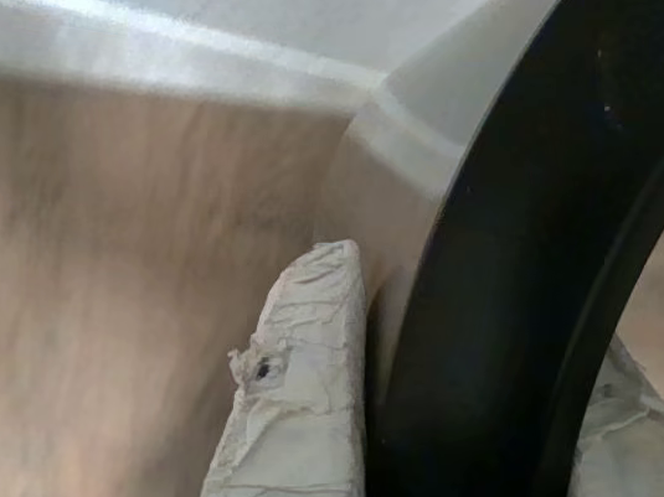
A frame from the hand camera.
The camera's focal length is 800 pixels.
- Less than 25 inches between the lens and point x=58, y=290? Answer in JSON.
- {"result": false}
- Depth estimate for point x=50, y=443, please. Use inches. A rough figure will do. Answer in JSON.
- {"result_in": 41}
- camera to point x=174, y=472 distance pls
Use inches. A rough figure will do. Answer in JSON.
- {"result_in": 38}
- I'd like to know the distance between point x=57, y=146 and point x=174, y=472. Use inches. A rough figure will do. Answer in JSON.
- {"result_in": 17}
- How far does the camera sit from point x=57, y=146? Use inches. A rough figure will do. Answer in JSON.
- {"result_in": 40}
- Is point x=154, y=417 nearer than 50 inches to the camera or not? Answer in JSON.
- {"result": true}
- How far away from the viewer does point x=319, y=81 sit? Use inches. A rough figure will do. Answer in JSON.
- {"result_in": 33}
